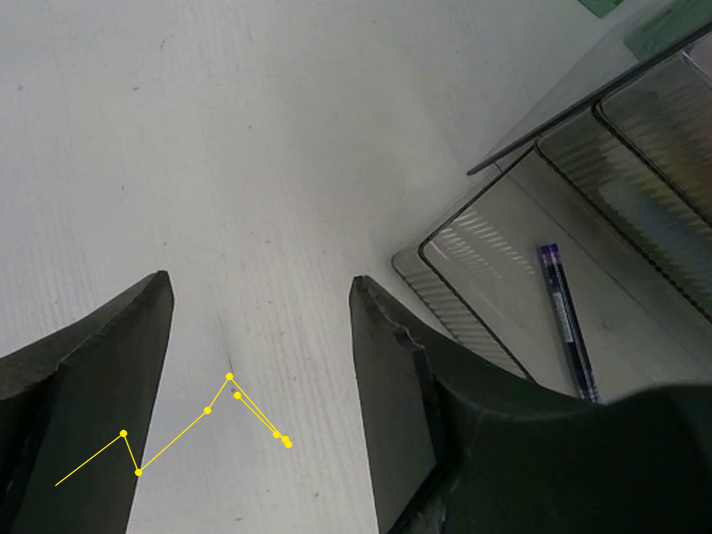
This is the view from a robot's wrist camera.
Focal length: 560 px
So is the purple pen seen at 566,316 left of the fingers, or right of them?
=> The purple pen seen at 566,316 lies to the gripper's right.
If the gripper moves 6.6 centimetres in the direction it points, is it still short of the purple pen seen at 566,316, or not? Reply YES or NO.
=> YES
